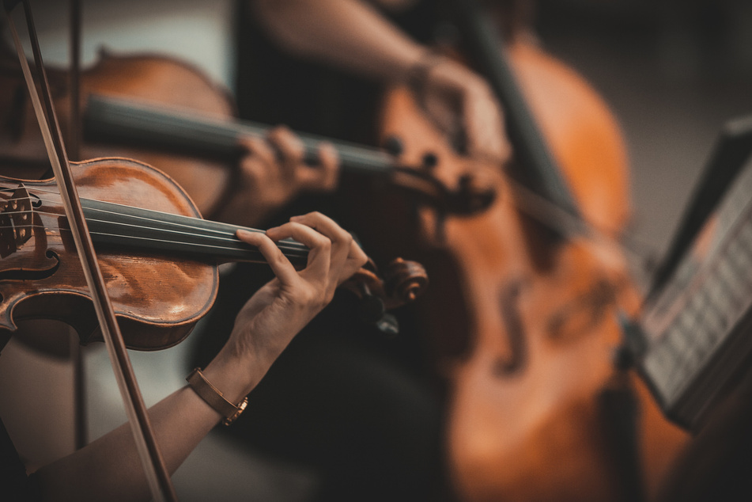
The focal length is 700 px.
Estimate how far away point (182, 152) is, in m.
0.961
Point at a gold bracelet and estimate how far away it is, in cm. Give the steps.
Position in the image: (215, 397)
Edge pixels: (189, 374), (239, 416)
Size in the image = sqrt((239 - 189)^2 + (416 - 374)^2) = 65 px
True size ≈ 6.0 cm
Distance from the camera = focal length * true size / size in the image = 700 * 6.0 / 65 = 64.6 cm
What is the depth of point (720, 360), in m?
0.792
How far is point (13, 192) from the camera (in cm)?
59.5
